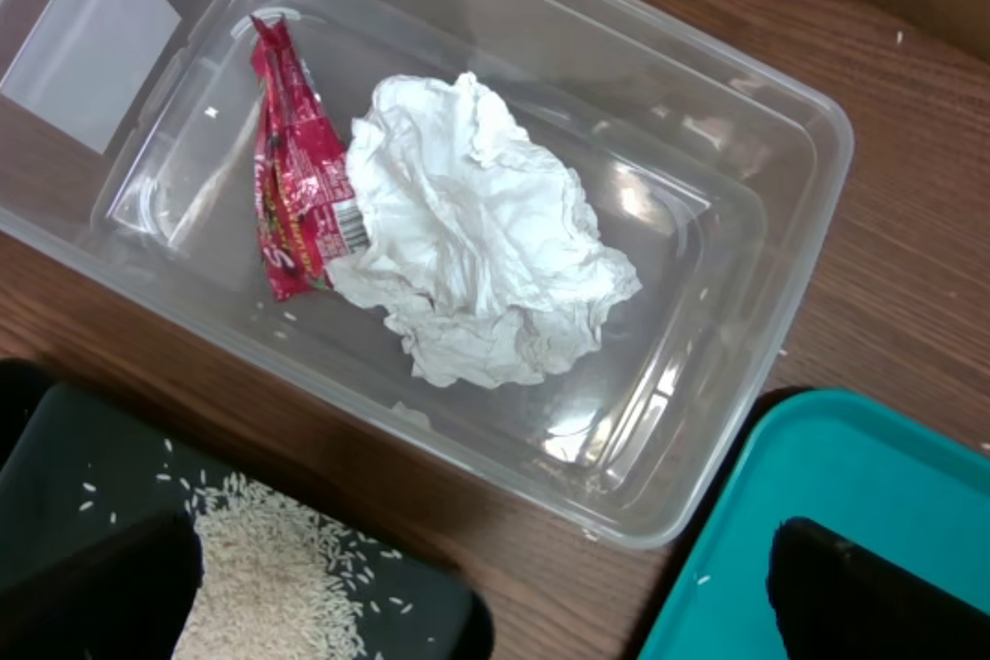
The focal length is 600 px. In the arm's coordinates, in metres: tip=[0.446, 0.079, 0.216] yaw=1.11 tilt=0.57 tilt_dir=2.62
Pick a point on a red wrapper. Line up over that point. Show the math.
Red wrapper: at (306, 209)
Where the gripper would land: (469, 444)
Offset right in the picture ≈ -0.082 m
Offset up in the picture ≈ 0.116 m
Picture right, in the arm's axes = (cos(yaw), sin(yaw)) = (cos(1.11), sin(1.11)) = (0.445, 0.896)
Picture up, in the arm's axes = (-sin(yaw), cos(yaw)) = (-0.896, 0.445)
Move = offset right · picture right + offset up · picture up = -0.082 · (0.445, 0.896) + 0.116 · (-0.896, 0.445) = (-0.140, -0.022) m
Goal = tip + move = (0.446, 0.079) + (-0.140, -0.022) = (0.306, 0.057) m
Distance to move = √((-0.140)² + (-0.022)²) = 0.142 m
Lined up before moving (within 0.02 m)? 0.142 ≥ 0.02, so no
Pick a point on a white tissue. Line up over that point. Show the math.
White tissue: at (491, 271)
Where the gripper would land: (469, 444)
Offset right in the picture ≈ 0.009 m
Offset up in the picture ≈ 0.083 m
Picture right, in the arm's axes = (cos(yaw), sin(yaw)) = (cos(1.11), sin(1.11)) = (0.445, 0.896)
Picture up, in the arm's axes = (-sin(yaw), cos(yaw)) = (-0.896, 0.445)
Move = offset right · picture right + offset up · picture up = 0.009 · (0.445, 0.896) + 0.083 · (-0.896, 0.445) = (-0.070, 0.045) m
Goal = tip + move = (0.446, 0.079) + (-0.070, 0.045) = (0.376, 0.124) m
Distance to move = √((-0.070)² + 0.045²) = 0.083 m
Lined up before moving (within 0.02 m)? 0.083 ≥ 0.02, so no
